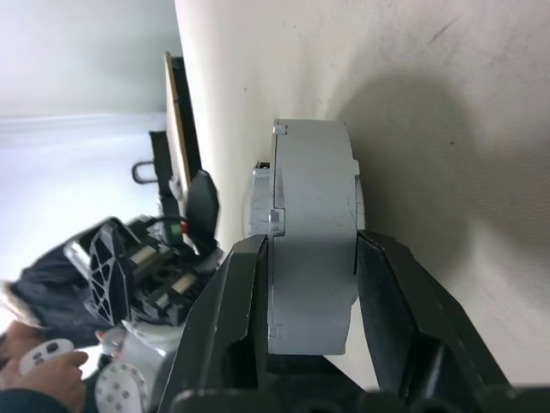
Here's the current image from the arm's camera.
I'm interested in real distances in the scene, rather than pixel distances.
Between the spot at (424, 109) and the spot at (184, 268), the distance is 18.0cm.
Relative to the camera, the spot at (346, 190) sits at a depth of 9.5cm.
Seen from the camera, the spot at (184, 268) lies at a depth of 23.1cm.
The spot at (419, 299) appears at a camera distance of 6.6cm.
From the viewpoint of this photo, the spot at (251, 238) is 9.0cm away.
